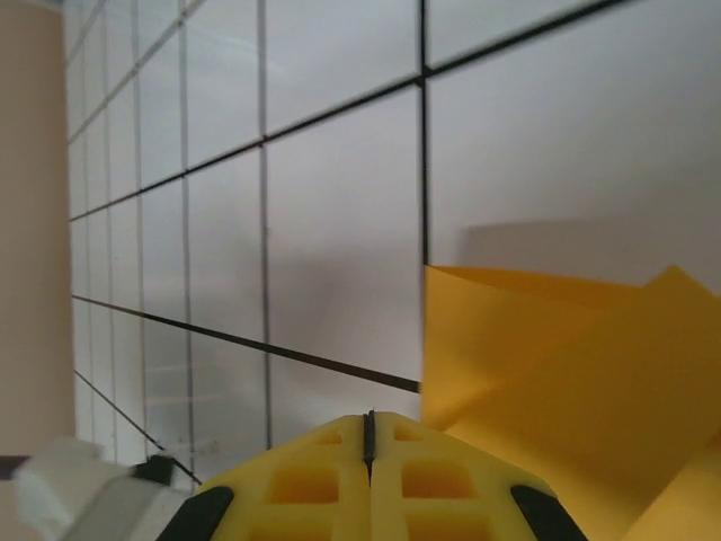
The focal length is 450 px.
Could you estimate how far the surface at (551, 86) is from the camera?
I'd estimate 0.11 metres.
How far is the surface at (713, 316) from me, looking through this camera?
It's 0.08 metres away.
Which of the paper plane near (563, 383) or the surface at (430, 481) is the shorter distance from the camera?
The surface at (430, 481), I think.
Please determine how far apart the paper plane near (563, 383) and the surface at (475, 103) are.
It comes to 0.08 metres.
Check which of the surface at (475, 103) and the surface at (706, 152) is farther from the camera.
The surface at (475, 103).
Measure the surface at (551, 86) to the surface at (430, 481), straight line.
approx 0.10 metres
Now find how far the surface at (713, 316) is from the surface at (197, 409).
Somewhere around 0.28 metres.
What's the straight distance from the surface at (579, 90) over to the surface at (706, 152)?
They're about 0.03 metres apart.
